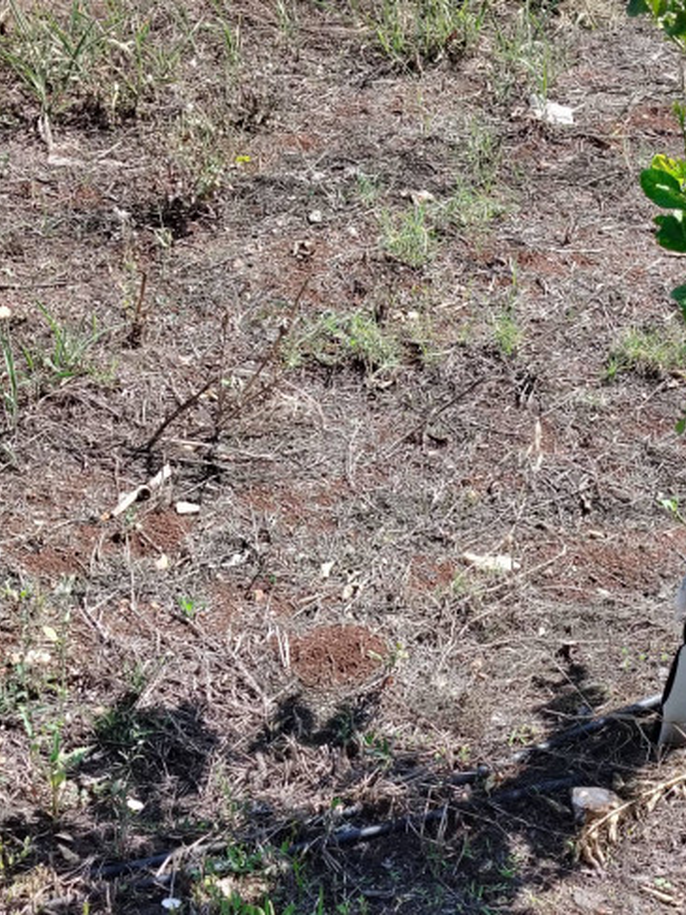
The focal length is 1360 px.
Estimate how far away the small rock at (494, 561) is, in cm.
321.3
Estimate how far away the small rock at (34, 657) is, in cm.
289.6
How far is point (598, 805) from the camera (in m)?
2.64
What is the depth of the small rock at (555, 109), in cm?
477.7
